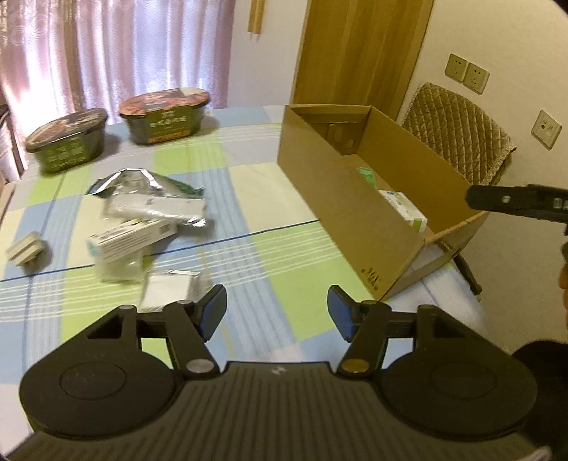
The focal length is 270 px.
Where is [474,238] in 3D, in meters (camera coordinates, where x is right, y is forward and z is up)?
(0.688, 0.747, -0.042)

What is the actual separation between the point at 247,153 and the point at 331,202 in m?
0.242

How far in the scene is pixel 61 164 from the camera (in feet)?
1.343

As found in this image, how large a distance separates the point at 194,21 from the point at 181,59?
0.231m

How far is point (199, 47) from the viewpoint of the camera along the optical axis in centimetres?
115.4

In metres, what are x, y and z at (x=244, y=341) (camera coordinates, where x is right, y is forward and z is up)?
(-0.039, 0.278, -0.130)

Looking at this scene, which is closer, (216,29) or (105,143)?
(105,143)

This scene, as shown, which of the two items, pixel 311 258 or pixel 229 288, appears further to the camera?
pixel 311 258

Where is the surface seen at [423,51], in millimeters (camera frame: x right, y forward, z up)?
(543, 725, 657)

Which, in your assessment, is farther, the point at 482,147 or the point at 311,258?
the point at 482,147

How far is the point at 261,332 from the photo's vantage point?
0.289 meters

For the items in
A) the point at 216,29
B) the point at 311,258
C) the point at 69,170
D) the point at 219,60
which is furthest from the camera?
the point at 219,60

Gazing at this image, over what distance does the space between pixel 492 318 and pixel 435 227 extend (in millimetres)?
646

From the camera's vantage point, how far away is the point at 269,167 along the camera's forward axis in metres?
0.511

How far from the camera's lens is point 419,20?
2.061 ft

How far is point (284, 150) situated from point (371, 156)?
210 mm

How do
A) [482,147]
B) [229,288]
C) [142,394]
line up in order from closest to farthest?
[142,394] → [229,288] → [482,147]

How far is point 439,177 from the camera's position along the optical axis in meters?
0.404

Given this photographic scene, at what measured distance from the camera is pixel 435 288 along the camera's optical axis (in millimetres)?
357

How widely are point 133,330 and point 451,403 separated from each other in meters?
0.093

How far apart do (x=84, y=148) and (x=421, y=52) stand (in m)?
1.111

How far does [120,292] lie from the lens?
28.9 cm

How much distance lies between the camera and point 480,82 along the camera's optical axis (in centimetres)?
56.8
